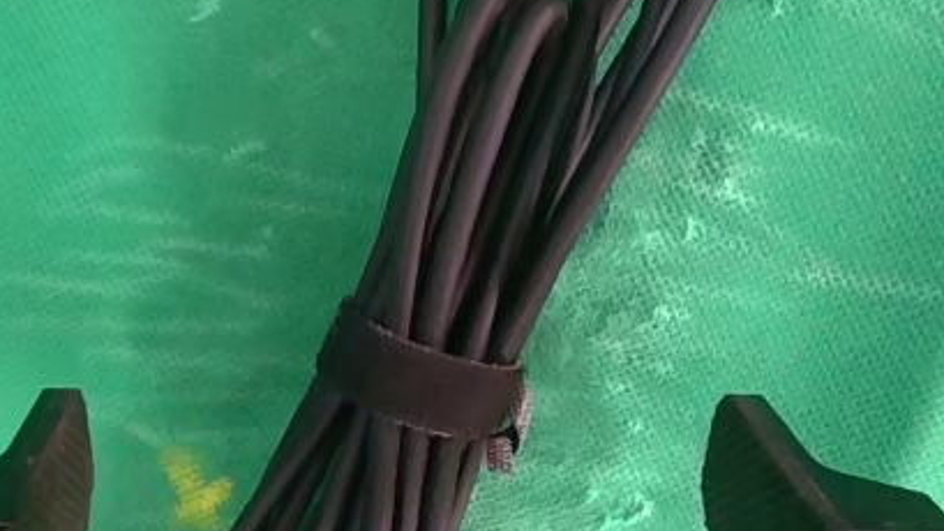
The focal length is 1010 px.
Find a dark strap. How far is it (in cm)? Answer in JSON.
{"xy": [421, 375], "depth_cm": 13.7}
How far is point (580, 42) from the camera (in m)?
0.135
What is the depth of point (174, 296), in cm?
16.8
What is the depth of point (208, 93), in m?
0.160
